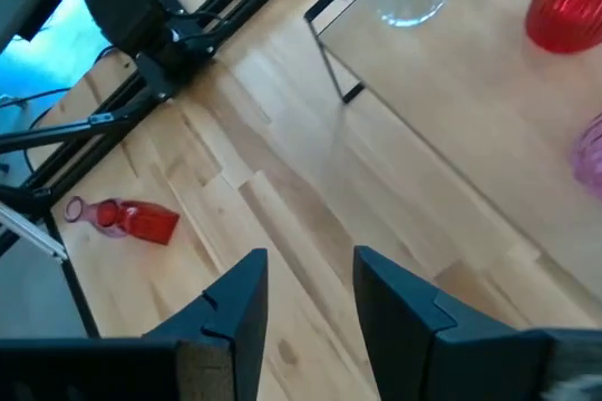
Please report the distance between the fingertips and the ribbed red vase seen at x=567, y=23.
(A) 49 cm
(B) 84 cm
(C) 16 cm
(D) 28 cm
D
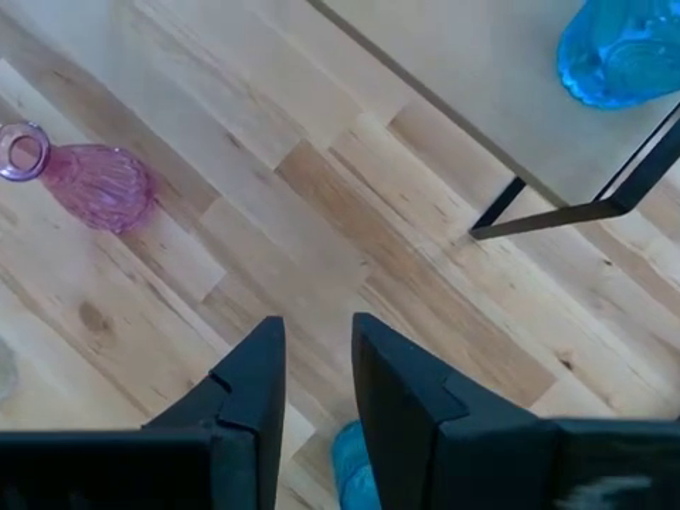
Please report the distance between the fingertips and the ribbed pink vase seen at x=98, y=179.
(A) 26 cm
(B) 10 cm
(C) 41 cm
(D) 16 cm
A
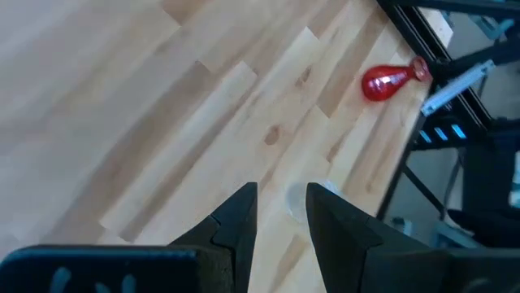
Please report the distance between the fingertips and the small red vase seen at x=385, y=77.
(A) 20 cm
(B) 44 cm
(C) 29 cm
B
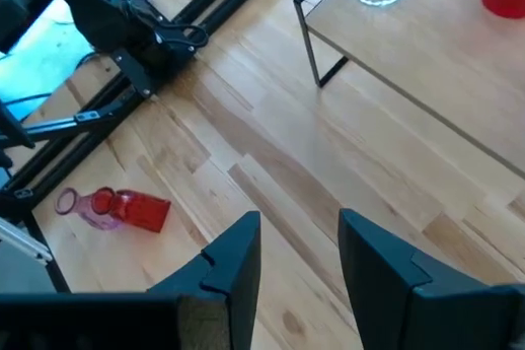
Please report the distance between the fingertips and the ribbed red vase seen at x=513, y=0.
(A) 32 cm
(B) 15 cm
A
